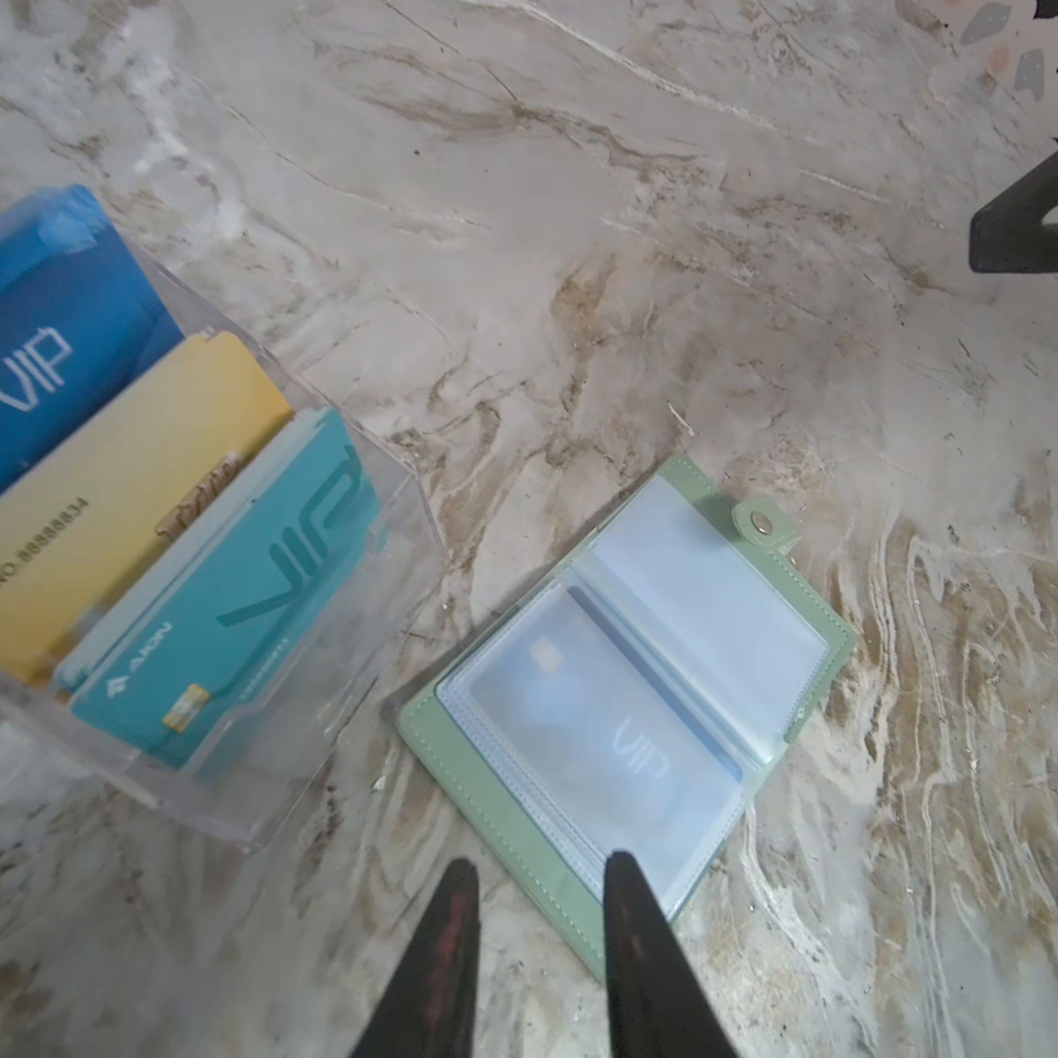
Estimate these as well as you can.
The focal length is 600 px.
Query: To centre the teal VIP card located at [201, 655] in the photo, should the camera be panned right or left?
Result: Left
Query: Swinging the camera to the right, is the teal VIP card located at [201, 655] lost from view later or earlier than the middle of the current shot?
Result: Earlier
